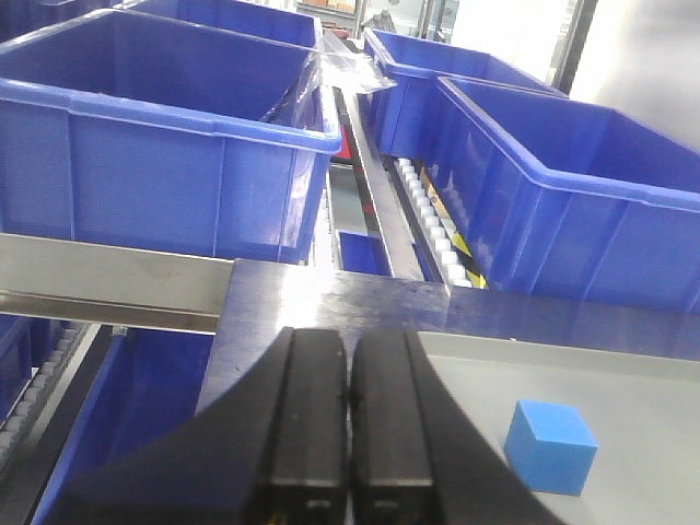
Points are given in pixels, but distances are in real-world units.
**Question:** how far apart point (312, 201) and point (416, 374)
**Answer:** 45.0 cm

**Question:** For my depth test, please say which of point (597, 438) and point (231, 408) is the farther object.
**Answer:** point (597, 438)

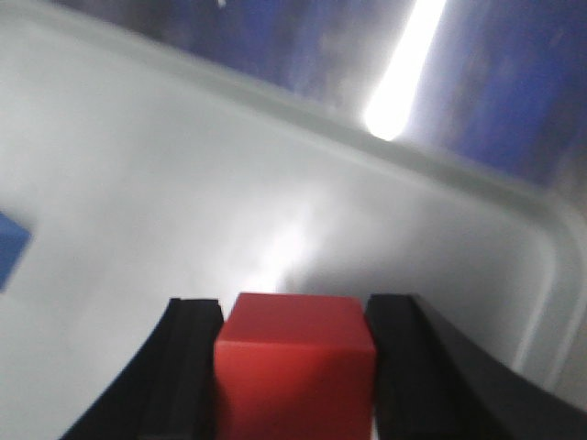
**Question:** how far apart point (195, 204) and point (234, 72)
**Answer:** 7.0 cm

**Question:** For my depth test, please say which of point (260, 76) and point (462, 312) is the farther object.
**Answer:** point (260, 76)

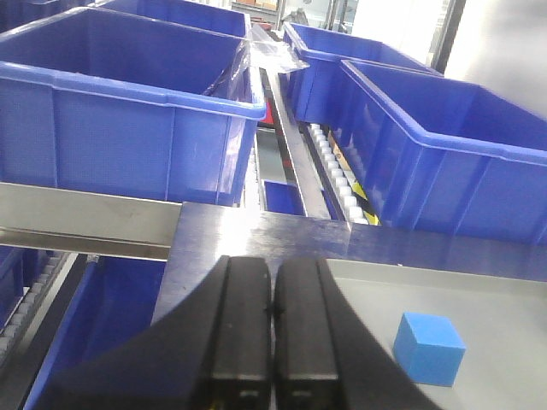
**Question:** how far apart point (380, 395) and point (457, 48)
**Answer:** 135.9 cm

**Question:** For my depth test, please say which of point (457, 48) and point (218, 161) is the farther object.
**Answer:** point (457, 48)

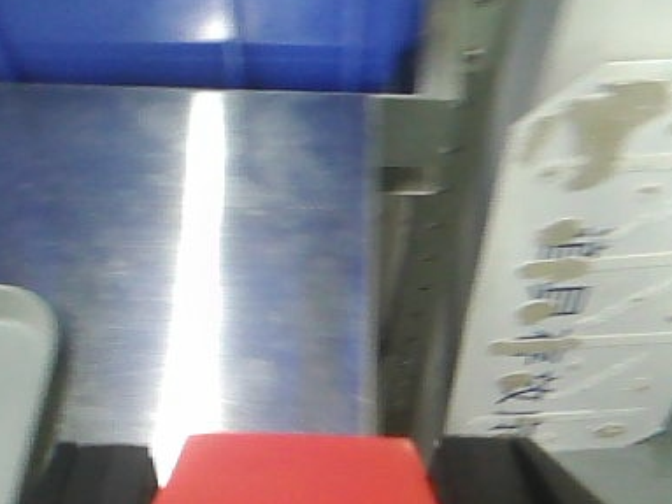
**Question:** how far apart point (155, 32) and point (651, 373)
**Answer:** 82.3 cm

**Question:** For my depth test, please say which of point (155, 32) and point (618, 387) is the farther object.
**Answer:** point (618, 387)

